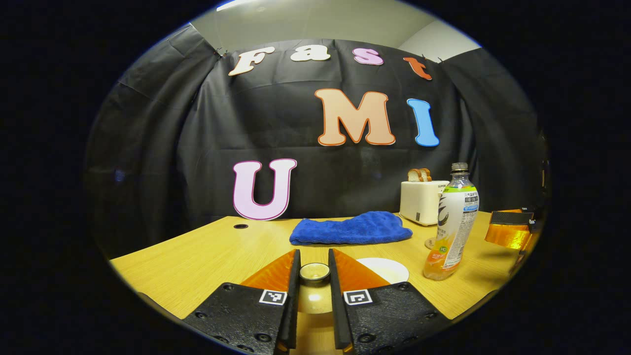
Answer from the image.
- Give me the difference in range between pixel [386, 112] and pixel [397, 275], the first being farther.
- About 51.4 centimetres.
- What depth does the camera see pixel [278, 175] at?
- Looks like 70.9 centimetres.
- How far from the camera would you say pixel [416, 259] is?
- 24.4 centimetres, roughly.
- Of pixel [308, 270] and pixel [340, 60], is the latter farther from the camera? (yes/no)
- yes
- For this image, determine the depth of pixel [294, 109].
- About 68.1 centimetres from the camera.
